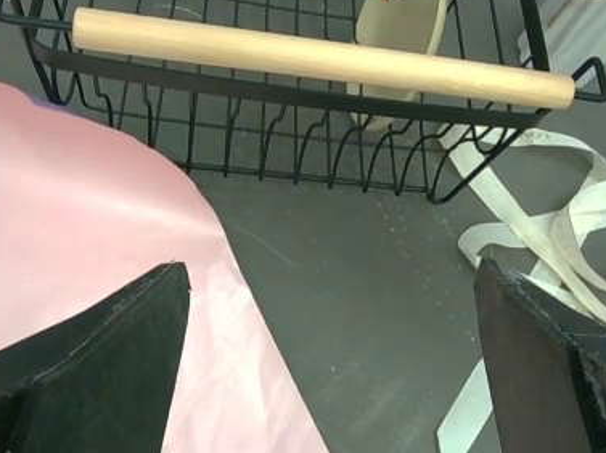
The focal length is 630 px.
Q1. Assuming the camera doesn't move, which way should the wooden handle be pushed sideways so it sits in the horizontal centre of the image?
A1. Right

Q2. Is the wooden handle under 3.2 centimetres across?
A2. Yep

